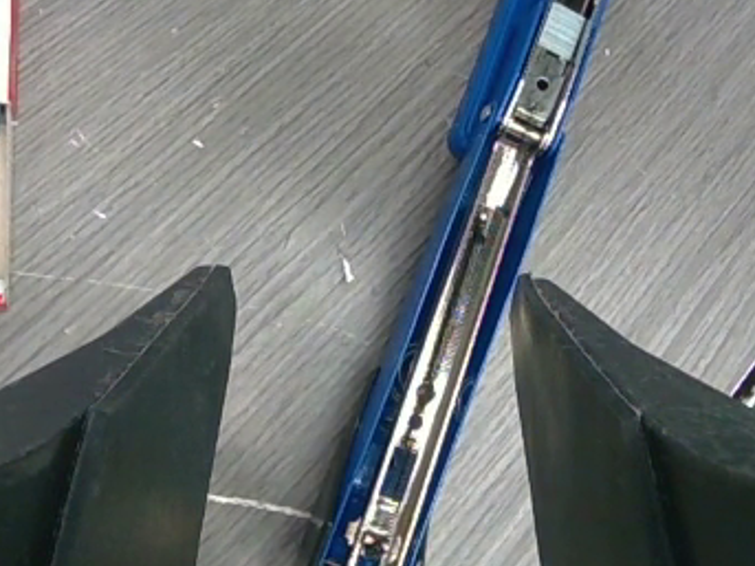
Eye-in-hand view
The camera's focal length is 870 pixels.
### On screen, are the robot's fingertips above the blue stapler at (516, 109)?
no

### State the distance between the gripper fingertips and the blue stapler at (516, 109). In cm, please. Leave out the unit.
11.9

